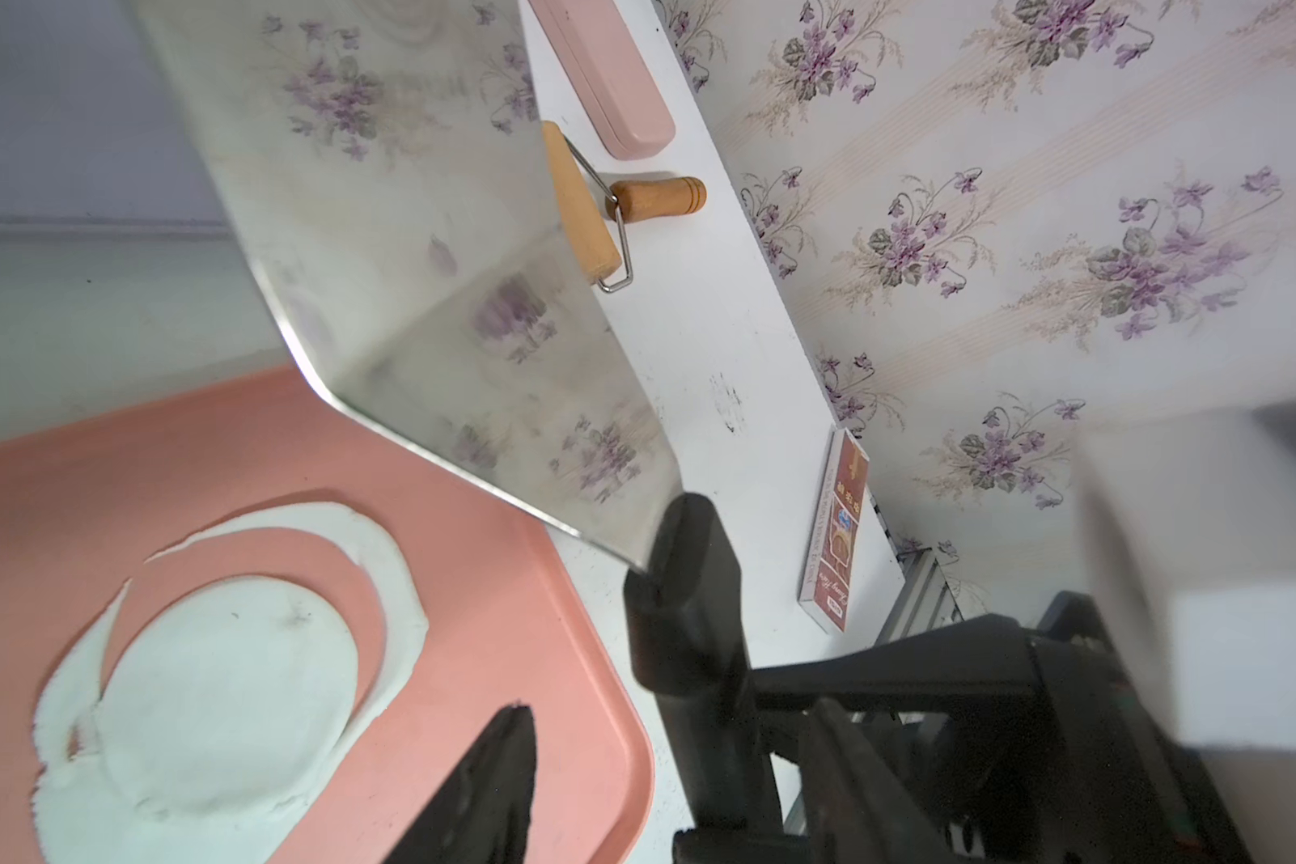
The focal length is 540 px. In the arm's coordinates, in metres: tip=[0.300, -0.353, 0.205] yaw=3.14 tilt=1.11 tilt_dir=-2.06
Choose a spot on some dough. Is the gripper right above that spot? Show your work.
Dough: pixel (396, 605)
Going straight down, the gripper lands at: (356, 709)
Offset right in the image ≈ 0.007 m
Offset up in the image ≈ 0.038 m
Image right, in the arm's axes = (cos(yaw), sin(yaw)) = (cos(3.14), sin(3.14)) = (-1.000, 0.002)
Image up, in the arm's axes = (-sin(yaw), cos(yaw)) = (-0.002, -1.000)
Move = offset right × image right + offset up × image up = 0.007 × (-1.000, 0.002) + 0.038 × (-0.002, -1.000) = (-0.007, -0.038) m
New position = tip + move = (0.300, -0.353) + (-0.007, -0.038) = (0.293, -0.391) m
Distance to move = √((-0.007)² + (-0.038)²) = 0.039 m
Lined up (within 0.02 m)? 0.039 ≥ 0.02, so no
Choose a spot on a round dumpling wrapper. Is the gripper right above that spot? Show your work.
Round dumpling wrapper: pixel (226, 690)
Going straight down, the gripper lands at: (356, 709)
Offset right in the image ≈ -0.045 m
Offset up in the image ≈ 0.006 m
Image right, in the arm's axes = (cos(yaw), sin(yaw)) = (cos(3.14), sin(3.14)) = (-1.000, 0.002)
Image up, in the arm's axes = (-sin(yaw), cos(yaw)) = (-0.002, -1.000)
Move = offset right × image right + offset up × image up = -0.045 × (-1.000, 0.002) + 0.006 × (-0.002, -1.000) = (0.045, -0.006) m
New position = tip + move = (0.300, -0.353) + (0.045, -0.006) = (0.345, -0.359) m
Distance to move = √(0.045² + (-0.006)²) = 0.045 m
Lined up (within 0.02 m)? 0.045 ≥ 0.02, so no
